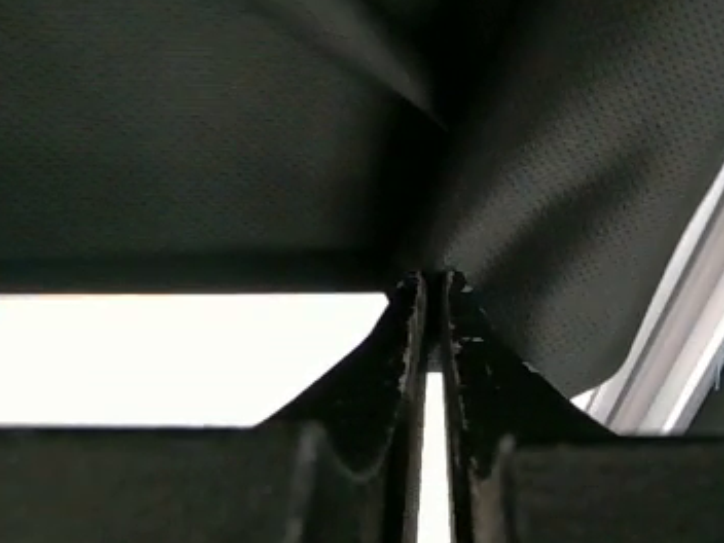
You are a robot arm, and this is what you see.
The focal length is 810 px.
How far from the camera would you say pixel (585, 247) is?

15.7cm

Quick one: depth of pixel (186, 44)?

12.5cm

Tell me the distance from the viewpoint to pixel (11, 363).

15.7cm

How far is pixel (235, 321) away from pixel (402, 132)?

5.1cm

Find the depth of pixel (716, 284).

24.5cm

